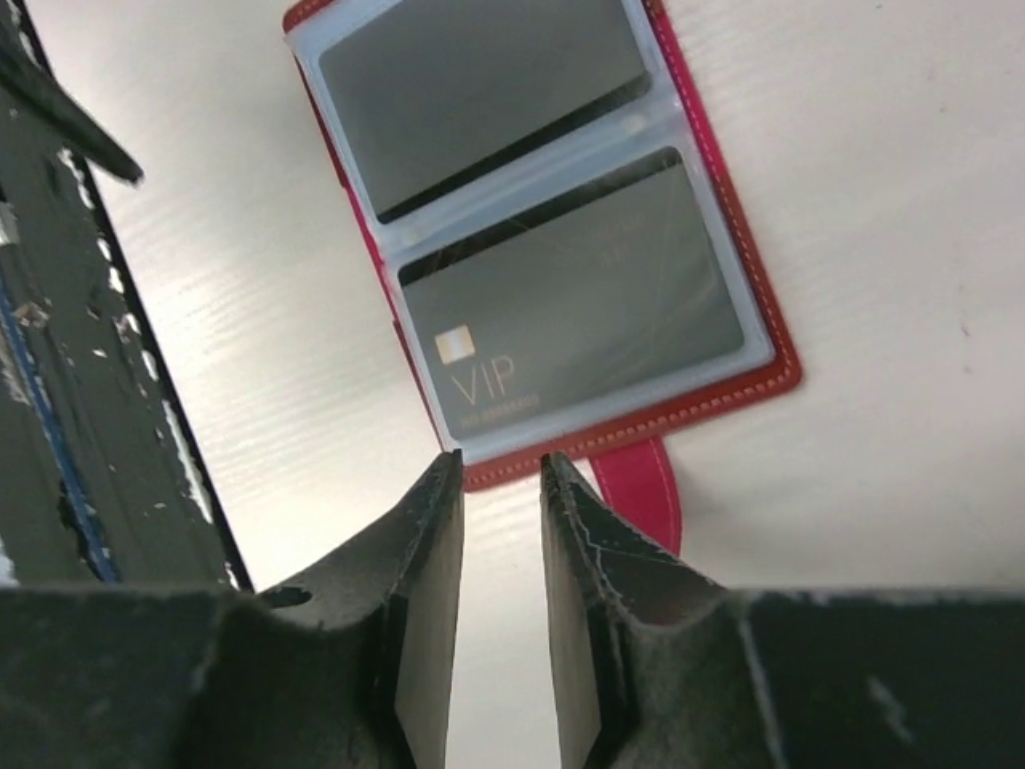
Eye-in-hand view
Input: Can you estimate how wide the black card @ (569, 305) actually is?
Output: Roughly 54 mm.
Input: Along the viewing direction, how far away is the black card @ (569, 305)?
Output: Roughly 186 mm.
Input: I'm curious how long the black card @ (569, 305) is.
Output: Roughly 85 mm.
